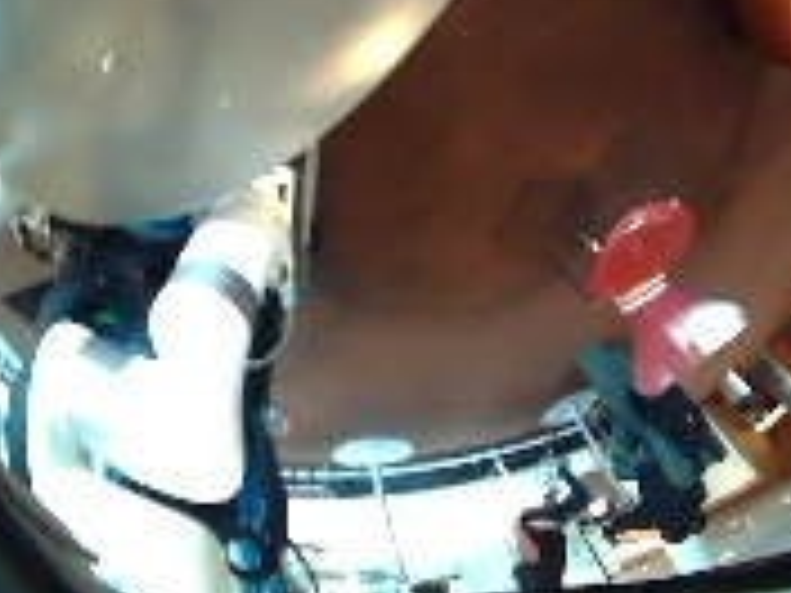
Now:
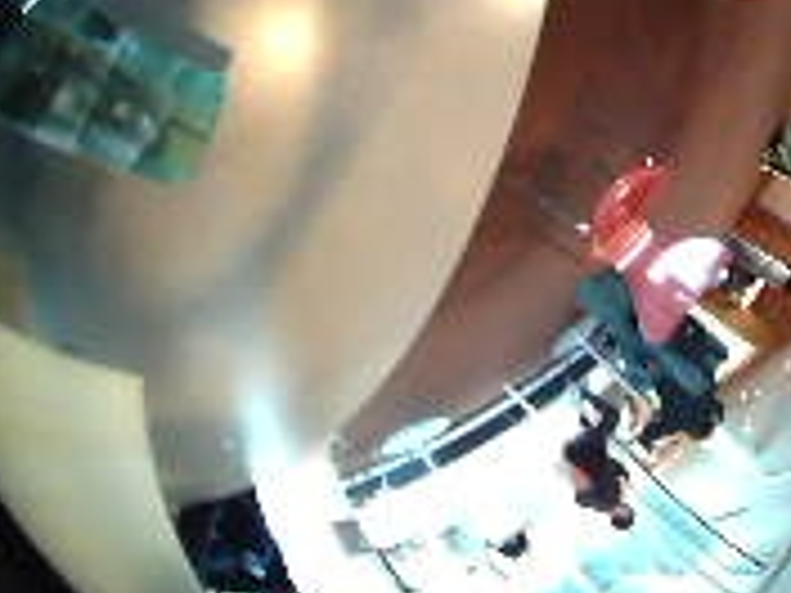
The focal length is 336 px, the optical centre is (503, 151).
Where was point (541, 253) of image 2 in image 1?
[550, 291]
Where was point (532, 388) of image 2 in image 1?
[511, 450]
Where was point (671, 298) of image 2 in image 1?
[671, 349]
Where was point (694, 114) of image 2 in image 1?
[739, 198]
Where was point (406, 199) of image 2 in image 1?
out of view
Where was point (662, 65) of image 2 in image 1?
[710, 133]
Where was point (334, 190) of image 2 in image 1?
out of view
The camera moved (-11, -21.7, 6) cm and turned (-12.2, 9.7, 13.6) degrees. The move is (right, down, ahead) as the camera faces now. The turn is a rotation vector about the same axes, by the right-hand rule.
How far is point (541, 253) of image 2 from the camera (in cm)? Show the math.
Same point in image 1: (550, 291)
Lens distortion: too large to triangulate
Depth ≈ 177.9 cm
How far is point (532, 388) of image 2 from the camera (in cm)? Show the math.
Same point in image 1: (511, 450)
Lens distortion: too large to triangulate
Depth ≈ 289.7 cm
